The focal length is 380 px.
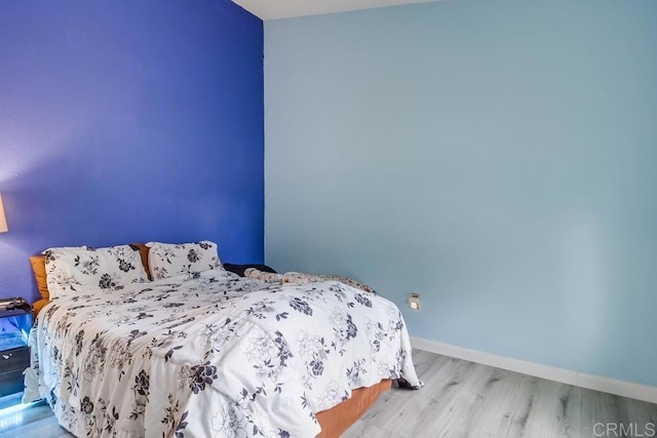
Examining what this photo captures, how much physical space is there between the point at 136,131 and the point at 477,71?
261 cm

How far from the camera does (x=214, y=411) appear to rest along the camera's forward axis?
133 centimetres

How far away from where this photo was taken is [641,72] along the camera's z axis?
92.5 inches

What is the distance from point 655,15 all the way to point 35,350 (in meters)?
4.14

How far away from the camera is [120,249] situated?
105 inches

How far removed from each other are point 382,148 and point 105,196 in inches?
86.2

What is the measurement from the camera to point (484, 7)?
2.81m

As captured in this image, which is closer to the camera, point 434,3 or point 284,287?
point 284,287

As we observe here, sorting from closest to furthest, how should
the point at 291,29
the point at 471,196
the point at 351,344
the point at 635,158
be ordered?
the point at 351,344, the point at 635,158, the point at 471,196, the point at 291,29

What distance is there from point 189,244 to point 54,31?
1657 mm

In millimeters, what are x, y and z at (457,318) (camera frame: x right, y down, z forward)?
(1018, 787, 3037)

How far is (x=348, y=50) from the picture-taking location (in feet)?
11.3

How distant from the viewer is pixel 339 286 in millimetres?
2270

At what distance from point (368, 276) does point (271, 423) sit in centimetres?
212

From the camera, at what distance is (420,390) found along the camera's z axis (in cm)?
246

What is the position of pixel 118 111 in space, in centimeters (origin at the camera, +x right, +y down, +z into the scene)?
(-152, -78, 279)

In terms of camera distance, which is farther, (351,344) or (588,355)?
(588,355)

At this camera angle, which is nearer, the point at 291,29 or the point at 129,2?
the point at 129,2

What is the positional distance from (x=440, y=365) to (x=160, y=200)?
2.54 m

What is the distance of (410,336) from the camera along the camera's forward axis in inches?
129

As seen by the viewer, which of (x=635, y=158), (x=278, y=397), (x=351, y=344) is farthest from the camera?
(x=635, y=158)

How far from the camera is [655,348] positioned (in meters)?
2.37

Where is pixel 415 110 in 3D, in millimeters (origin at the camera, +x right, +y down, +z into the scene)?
(711, -891, 3148)
